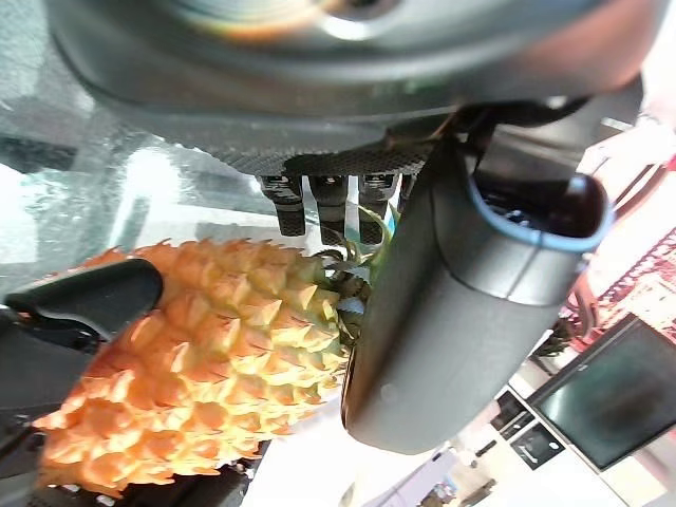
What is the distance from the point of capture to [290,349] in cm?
11.2

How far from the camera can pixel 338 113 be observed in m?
0.06

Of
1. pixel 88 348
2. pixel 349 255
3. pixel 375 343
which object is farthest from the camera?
pixel 349 255

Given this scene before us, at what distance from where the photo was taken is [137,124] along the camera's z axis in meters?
0.06

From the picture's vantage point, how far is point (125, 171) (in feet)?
0.82

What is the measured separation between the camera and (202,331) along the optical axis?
0.12 metres

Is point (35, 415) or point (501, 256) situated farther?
point (35, 415)

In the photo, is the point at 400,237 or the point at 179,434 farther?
the point at 179,434

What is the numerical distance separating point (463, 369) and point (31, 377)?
0.11 meters

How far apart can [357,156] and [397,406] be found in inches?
2.46

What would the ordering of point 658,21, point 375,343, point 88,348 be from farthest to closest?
point 88,348, point 375,343, point 658,21

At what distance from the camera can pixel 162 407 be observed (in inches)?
4.28

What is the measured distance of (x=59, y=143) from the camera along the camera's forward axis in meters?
0.21

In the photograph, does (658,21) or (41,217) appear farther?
(41,217)

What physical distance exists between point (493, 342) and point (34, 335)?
0.11 metres

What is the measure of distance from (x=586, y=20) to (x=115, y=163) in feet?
0.97

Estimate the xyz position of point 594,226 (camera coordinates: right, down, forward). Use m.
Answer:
(0.043, -0.008, 0.057)

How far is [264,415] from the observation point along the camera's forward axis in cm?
12.2

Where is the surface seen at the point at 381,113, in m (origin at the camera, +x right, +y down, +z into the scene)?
(0.005, -0.027, 0.055)

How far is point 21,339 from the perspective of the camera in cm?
8.1

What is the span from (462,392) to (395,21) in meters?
0.07

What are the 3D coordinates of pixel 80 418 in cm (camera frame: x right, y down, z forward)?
(-9.2, 5.0, 10.7)
